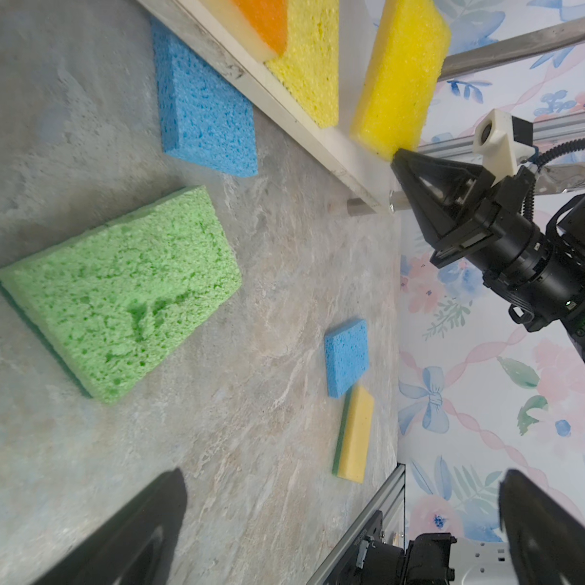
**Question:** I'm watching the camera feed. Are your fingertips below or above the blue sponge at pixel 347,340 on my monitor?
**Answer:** below

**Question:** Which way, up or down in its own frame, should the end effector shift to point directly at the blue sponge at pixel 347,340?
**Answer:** down

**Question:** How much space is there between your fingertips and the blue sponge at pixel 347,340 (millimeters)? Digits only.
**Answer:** 353

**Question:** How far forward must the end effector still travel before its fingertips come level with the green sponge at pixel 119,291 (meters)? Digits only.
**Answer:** 0.090

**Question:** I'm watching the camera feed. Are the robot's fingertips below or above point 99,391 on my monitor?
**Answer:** below

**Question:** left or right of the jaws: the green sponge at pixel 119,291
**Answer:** left

